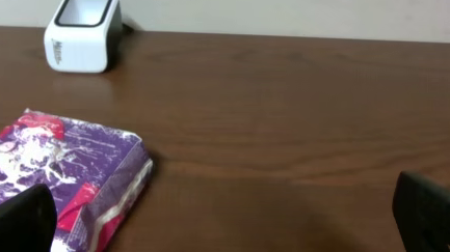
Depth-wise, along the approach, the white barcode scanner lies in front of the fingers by 37.8 cm.
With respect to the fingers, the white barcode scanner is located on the left.
